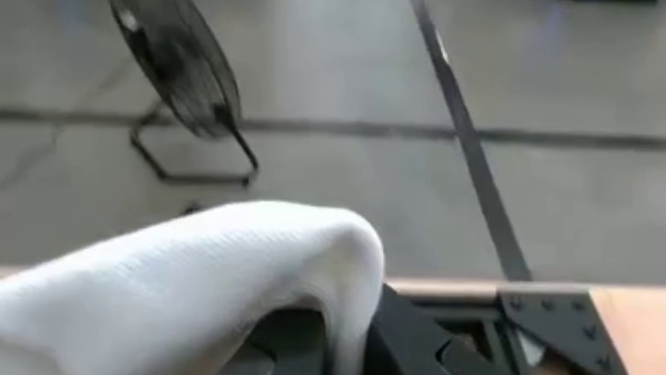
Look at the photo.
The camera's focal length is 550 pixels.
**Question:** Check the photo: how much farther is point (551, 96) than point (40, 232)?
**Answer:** approximately 0.80 m

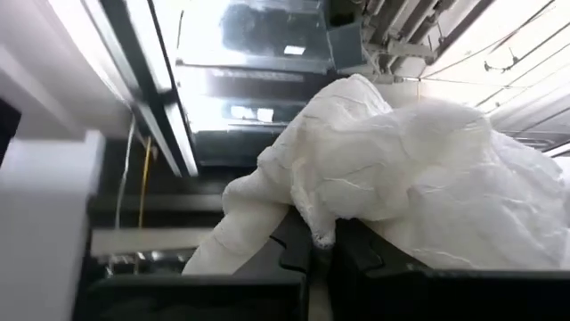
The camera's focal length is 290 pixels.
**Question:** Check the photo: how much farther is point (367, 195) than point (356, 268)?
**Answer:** approximately 0.03 m

